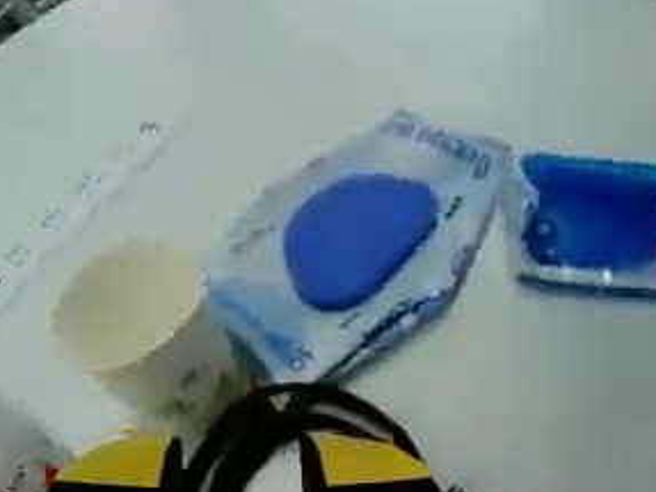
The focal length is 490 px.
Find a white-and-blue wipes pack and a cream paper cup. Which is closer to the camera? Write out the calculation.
White-and-blue wipes pack: pixel (360, 241), depth ~ 28.4 cm
Cream paper cup: pixel (136, 314), depth ~ 19.7 cm
Compare the depths: 19.7 < 28.4
Answer: cream paper cup
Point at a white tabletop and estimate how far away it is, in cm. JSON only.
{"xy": [467, 17], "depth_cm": 49.3}
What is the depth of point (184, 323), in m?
0.191
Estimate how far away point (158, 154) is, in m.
0.420
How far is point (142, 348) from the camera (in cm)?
18.4
